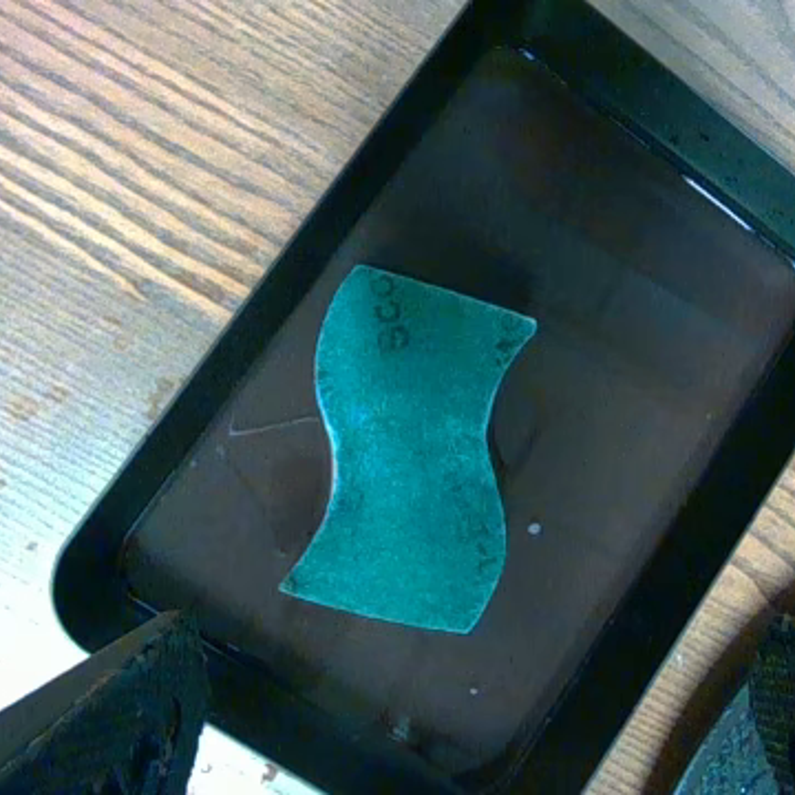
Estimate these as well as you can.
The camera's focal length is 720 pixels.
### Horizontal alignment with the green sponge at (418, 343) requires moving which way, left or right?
left

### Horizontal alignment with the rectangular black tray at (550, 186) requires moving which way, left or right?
right

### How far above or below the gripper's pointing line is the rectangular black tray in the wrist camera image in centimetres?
2.2 centimetres up

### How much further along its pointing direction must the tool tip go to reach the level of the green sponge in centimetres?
15.7 centimetres

